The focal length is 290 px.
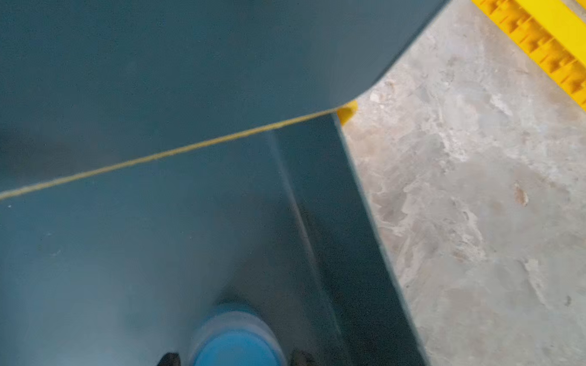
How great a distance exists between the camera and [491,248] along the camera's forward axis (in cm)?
17.5

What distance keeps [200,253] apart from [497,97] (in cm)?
19.1

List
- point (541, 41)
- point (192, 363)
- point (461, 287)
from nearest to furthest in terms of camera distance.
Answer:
point (192, 363), point (461, 287), point (541, 41)

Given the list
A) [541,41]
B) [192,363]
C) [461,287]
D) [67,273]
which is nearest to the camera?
[192,363]

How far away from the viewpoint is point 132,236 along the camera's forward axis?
12.9 cm

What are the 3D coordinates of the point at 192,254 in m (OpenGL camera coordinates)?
(-0.050, -0.034, -0.135)

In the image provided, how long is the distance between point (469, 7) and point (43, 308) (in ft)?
0.951

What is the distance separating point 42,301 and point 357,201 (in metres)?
0.147

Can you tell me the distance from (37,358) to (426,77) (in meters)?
0.249

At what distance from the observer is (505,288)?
0.171m

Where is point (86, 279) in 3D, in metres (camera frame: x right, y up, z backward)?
(-0.099, -0.044, -0.120)

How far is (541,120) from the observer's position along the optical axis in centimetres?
20.0

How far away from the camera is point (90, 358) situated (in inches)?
4.51

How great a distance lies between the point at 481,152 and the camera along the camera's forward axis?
0.188 m

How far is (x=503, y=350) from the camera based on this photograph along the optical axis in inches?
6.41

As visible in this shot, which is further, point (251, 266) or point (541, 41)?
point (541, 41)

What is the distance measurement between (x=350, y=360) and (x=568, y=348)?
4.48 inches

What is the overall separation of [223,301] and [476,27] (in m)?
0.215

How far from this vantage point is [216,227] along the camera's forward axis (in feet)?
0.460

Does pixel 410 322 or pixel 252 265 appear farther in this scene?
pixel 252 265

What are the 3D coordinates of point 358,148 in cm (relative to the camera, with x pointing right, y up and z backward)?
(3.4, 1.8, -17.2)

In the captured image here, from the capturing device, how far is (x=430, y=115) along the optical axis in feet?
0.611

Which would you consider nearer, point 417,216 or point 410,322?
point 410,322
